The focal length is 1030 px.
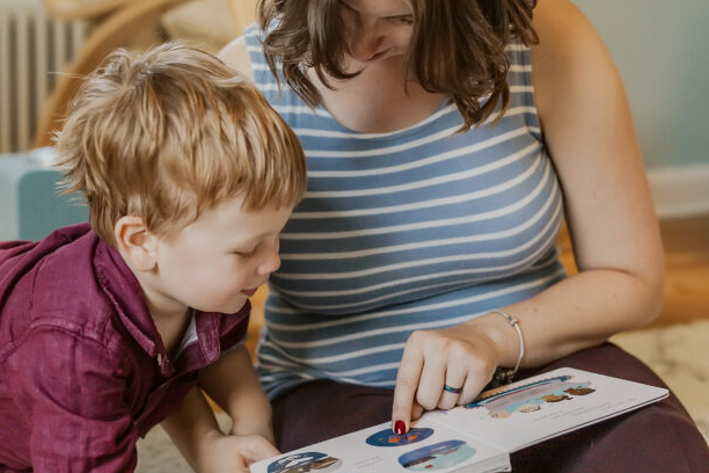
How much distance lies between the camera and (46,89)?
2.62m

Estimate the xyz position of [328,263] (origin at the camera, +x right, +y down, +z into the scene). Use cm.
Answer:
(-2, 2, 92)

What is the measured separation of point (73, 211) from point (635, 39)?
1.39 metres

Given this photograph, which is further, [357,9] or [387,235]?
[387,235]

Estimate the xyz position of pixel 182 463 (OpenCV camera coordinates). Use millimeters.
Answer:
(-187, 246, 1127)

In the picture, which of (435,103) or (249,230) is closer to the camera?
(249,230)

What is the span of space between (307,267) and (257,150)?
8.2 inches

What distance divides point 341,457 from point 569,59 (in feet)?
1.39

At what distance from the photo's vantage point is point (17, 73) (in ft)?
8.43

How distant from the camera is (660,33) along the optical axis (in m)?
2.31

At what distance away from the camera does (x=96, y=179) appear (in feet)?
2.52

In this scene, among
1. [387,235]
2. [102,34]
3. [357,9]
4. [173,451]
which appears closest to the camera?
[357,9]

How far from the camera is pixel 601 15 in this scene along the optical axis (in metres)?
2.22

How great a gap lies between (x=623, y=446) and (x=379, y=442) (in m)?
0.18

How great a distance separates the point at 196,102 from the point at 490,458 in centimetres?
33

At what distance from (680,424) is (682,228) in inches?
61.1

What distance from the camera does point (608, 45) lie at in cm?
223

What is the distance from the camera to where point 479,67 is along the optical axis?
0.77 m

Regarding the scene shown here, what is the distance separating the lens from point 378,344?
932 millimetres

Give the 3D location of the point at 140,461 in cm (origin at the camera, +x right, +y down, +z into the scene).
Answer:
(-23, 24, 113)

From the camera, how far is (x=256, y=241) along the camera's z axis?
771 millimetres

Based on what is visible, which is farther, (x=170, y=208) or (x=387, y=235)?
(x=387, y=235)

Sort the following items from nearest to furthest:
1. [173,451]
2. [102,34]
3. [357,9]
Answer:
[357,9] < [173,451] < [102,34]
